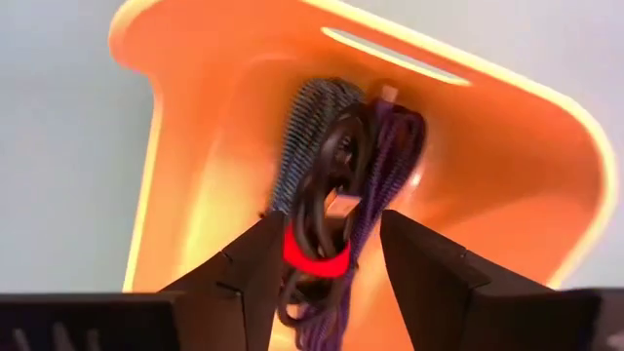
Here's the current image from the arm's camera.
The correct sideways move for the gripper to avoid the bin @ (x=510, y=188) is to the left.
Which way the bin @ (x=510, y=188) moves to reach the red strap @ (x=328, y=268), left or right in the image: left.
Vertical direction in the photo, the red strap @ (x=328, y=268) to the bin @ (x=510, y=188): up.
